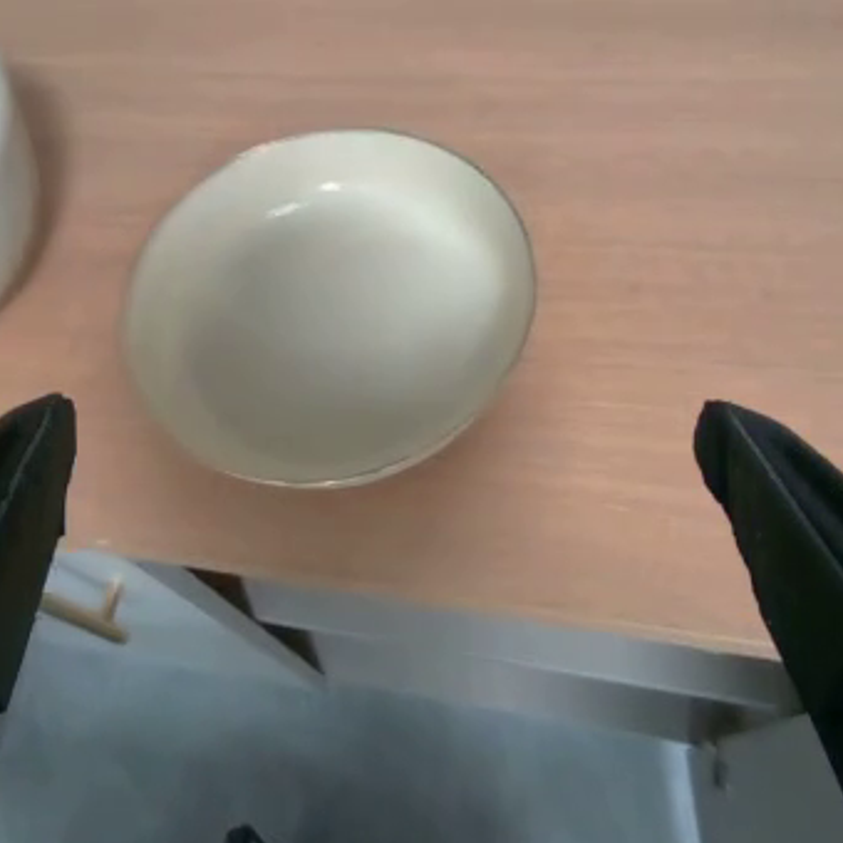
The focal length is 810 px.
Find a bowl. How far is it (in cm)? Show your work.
Position in the image: (326, 323)
Opposite edges: (125, 308), (534, 308)
Apparent size = 534 - 125 = 409 px
Real size: about 14.2 cm
Depth = focal length * real size / apparent size = 810 * 14.2 / 409 = 28.1 cm
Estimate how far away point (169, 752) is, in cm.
101.6
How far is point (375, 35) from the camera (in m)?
0.355
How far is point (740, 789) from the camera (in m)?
0.687
